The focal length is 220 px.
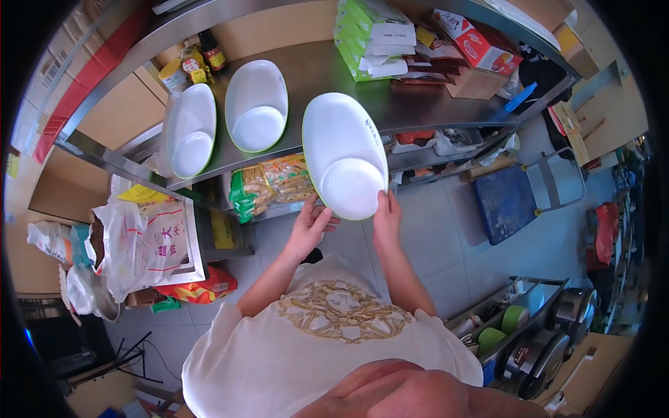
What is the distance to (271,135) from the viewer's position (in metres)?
0.531

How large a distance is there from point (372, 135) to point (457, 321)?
1.656 meters

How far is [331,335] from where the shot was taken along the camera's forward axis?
240mm

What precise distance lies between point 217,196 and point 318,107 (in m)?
0.781

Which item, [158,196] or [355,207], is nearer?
[355,207]

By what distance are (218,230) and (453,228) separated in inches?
70.81

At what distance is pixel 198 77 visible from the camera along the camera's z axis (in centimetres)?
54.1

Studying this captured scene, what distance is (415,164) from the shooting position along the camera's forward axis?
3.817ft

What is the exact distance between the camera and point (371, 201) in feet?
1.579

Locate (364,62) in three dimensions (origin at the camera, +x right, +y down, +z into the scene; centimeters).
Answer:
(8.7, -41.7, 49.6)

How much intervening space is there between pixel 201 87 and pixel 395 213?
74.1 cm

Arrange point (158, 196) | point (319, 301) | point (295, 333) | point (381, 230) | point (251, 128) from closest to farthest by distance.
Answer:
point (295, 333) < point (319, 301) < point (381, 230) < point (251, 128) < point (158, 196)

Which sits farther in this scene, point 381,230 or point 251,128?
point 251,128

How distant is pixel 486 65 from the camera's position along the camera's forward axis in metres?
0.447

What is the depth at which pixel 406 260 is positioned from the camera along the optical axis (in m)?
0.446

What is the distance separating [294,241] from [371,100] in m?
0.497

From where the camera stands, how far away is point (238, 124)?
1.745 ft

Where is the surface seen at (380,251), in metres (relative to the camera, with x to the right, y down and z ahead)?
(0.105, 0.092, 0.466)

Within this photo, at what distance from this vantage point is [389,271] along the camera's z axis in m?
0.454

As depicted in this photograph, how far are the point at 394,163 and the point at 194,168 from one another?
0.914m

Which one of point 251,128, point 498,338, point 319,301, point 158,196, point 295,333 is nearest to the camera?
point 295,333

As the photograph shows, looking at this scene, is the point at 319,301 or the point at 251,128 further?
the point at 251,128

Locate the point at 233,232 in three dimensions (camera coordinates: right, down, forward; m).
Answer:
(-0.668, 0.147, 1.333)
